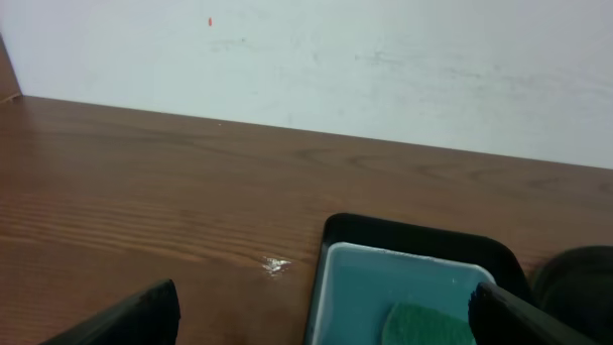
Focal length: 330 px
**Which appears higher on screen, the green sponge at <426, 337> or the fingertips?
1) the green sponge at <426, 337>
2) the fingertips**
2)

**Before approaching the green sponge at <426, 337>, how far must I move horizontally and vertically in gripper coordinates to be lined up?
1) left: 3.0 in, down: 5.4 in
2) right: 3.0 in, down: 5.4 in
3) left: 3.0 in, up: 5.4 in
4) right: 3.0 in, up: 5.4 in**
2)

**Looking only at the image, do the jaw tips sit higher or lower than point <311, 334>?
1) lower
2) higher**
2)

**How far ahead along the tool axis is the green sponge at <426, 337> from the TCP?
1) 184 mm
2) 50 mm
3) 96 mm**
3)

